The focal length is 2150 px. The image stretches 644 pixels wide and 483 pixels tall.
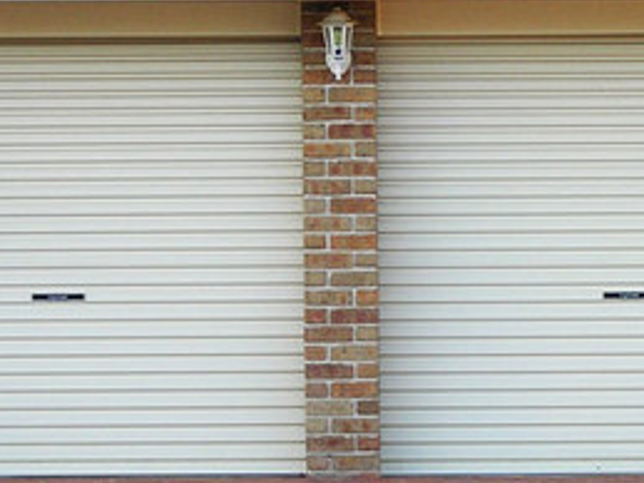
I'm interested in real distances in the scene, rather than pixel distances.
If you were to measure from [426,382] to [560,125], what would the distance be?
180cm

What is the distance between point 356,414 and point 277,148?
1.72 metres

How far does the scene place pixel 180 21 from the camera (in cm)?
1329

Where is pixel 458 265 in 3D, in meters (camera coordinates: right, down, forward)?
(0.85, 0.15, 13.30)

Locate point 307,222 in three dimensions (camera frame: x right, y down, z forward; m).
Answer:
(-0.09, -0.11, 13.03)

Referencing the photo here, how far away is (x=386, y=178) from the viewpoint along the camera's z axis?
13.3 meters

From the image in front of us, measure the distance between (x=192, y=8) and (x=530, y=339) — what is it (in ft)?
9.59

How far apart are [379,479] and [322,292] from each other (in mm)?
1204

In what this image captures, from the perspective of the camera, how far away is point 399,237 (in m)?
13.3

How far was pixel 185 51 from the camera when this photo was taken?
43.8ft

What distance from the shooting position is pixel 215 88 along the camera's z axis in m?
13.3

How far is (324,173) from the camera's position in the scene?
13014 mm

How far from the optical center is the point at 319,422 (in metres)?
13.0

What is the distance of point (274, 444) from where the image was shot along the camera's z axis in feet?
43.6

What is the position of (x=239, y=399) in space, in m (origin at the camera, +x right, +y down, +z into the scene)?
(-0.51, 0.98, 13.29)

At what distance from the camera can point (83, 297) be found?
13329mm

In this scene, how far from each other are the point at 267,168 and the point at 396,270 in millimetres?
1019

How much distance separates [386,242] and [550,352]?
1.22 metres
